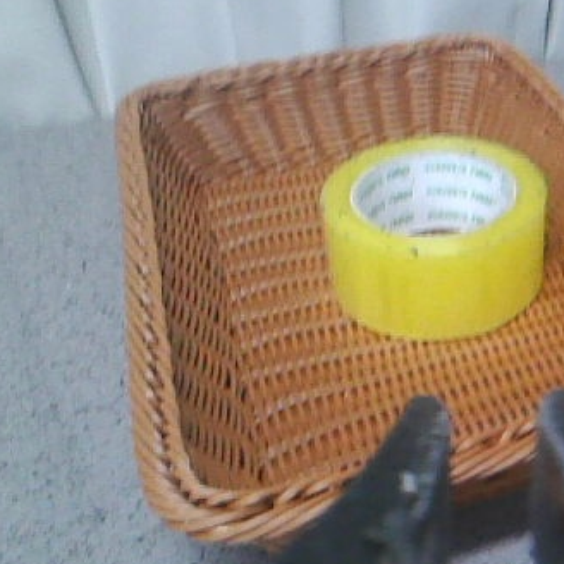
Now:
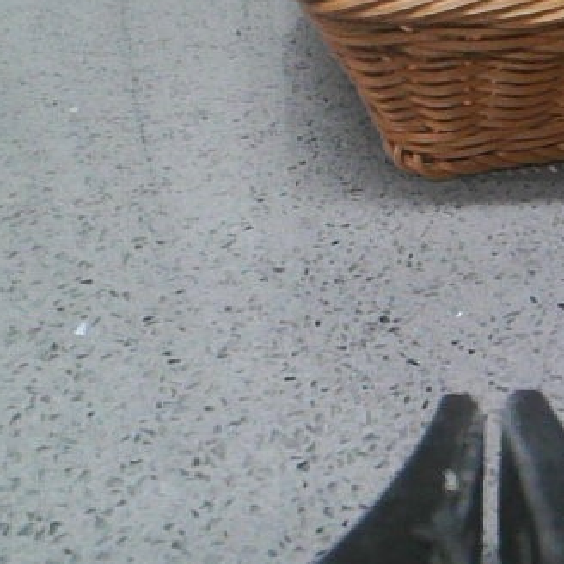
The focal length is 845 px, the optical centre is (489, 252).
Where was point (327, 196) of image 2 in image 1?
out of view
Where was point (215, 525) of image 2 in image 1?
out of view
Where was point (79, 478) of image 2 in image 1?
out of view
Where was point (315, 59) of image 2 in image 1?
hidden
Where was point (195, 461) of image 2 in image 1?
out of view
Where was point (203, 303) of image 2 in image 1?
out of view
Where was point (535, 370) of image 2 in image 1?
out of view
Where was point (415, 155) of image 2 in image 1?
hidden
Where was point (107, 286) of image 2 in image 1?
out of view
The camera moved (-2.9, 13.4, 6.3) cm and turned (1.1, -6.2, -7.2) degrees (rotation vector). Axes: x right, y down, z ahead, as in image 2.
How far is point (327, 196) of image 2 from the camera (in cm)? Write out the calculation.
Same point in image 1: out of view, so can't triangulate
Depth by eye ≈ 24.5 cm
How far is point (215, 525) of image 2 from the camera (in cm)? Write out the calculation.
Same point in image 1: out of view, so can't triangulate
Depth by eye ≈ 15.4 cm
